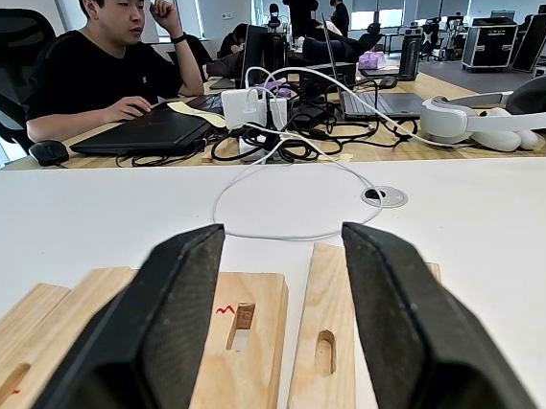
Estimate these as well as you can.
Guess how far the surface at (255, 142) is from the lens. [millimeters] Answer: 534 mm
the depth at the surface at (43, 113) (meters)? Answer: 0.959 m
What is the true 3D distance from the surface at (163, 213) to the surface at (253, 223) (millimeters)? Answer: 128 mm
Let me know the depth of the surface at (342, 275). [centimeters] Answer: 23.8 cm
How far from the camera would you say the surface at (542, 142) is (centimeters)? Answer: 51.0 cm
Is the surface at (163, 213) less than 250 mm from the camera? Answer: no
